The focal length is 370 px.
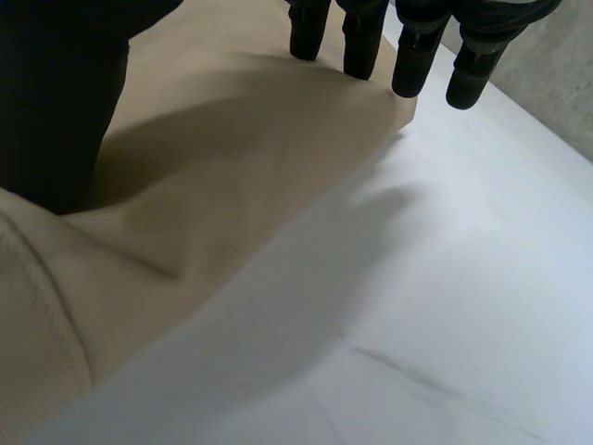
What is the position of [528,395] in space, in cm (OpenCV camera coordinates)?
(9.4, 7.1, 14.5)

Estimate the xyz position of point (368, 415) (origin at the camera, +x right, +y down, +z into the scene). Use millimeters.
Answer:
(23, 61, 113)

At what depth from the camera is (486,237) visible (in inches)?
8.39

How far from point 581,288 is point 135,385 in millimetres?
251

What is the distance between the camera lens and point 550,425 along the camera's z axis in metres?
0.14

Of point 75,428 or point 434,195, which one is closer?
point 75,428

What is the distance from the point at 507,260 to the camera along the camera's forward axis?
0.21m

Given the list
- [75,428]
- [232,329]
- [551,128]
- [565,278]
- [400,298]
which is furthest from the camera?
[551,128]

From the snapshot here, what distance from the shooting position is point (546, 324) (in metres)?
0.18

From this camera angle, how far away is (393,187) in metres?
0.21

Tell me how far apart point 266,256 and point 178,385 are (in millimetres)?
56

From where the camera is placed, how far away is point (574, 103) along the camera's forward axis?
47.8cm

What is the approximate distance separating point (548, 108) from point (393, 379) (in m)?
0.53

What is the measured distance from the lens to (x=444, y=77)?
43.2 cm

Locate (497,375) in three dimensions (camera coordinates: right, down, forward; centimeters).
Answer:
(8.2, 6.2, 14.5)

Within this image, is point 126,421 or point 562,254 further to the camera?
point 562,254

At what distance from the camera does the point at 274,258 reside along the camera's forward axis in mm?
141

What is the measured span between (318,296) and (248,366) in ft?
0.13

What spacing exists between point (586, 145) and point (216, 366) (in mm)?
569

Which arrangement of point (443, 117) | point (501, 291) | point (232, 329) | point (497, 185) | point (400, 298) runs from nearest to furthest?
point (232, 329), point (400, 298), point (501, 291), point (497, 185), point (443, 117)

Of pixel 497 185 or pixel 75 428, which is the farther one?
pixel 497 185

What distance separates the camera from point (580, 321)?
19.6 cm

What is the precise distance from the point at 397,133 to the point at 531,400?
0.581ft
